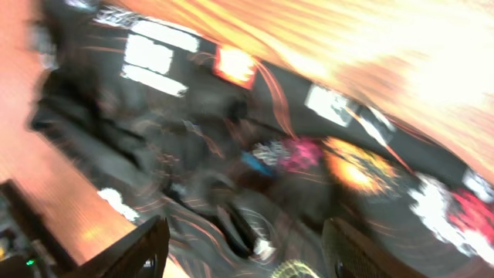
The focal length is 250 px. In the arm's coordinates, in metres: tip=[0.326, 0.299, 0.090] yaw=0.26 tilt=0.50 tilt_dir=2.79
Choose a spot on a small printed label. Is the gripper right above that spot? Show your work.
Small printed label: pixel (329, 104)
Spot straight below the gripper: (299, 169)
Gap right in the image ~ 0.018 m
Gap up in the image ~ 0.046 m
Image right, in the arm's axes = (cos(yaw), sin(yaw)) = (cos(0.26), sin(0.26)) = (0.966, 0.257)
Image up, in the arm's axes = (-sin(yaw), cos(yaw)) = (-0.257, 0.966)
Move = gap right * image right + gap up * image up = 0.018 * (0.966, 0.257) + 0.046 * (-0.257, 0.966) = (0.006, 0.049) m
Goal = tip + move = (0.326, 0.299) + (0.006, 0.049) = (0.332, 0.348) m
Length of the move = sqrt(0.006**2 + 0.049**2) = 0.049 m
Lined up (within 0.02 m)? 0.049 >= 0.02, so no
